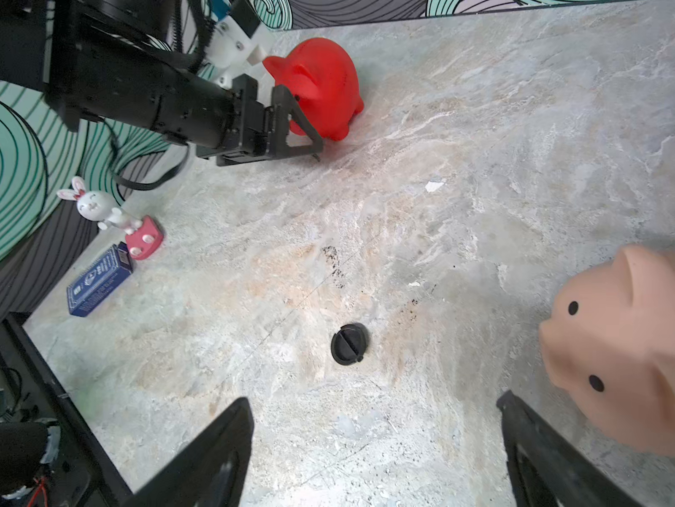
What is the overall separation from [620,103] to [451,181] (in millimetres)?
195

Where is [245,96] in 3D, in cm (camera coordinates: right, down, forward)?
(-8.5, -13.9, 28.0)

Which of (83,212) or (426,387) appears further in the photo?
(83,212)

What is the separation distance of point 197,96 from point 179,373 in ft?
0.898

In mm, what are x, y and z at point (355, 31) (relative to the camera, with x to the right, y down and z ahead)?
(35, -389, 531)

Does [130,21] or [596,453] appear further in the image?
[130,21]

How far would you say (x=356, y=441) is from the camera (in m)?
0.240

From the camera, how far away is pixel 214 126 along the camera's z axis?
285mm

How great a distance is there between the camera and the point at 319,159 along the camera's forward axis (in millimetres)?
409

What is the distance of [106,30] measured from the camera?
0.731 ft

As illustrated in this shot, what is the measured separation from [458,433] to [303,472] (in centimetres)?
13.4

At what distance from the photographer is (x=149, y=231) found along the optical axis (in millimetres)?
478

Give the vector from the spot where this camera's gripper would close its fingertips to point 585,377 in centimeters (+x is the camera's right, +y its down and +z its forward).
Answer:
(12.1, 1.2, 4.3)

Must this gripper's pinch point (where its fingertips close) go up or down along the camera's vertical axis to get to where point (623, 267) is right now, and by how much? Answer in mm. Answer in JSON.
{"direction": "up", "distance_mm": 43}

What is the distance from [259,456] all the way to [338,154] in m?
0.335

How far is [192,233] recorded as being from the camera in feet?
1.464

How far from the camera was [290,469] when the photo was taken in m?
0.252

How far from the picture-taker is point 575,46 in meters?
0.327

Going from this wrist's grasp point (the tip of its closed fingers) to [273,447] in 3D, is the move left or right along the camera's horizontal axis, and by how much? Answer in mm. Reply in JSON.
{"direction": "left", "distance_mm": 68}

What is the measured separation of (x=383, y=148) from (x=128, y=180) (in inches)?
20.23

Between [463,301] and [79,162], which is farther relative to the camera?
[79,162]

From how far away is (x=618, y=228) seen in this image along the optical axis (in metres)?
0.226

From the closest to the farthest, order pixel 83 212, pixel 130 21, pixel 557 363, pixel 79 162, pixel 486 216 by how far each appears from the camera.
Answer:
pixel 557 363 → pixel 130 21 → pixel 486 216 → pixel 83 212 → pixel 79 162

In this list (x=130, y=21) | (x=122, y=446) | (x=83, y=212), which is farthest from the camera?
(x=83, y=212)

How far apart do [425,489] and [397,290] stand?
15.0 centimetres

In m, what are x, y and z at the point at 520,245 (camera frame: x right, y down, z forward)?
(0.176, -0.007, 0.253)

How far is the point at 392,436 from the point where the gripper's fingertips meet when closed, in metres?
0.166
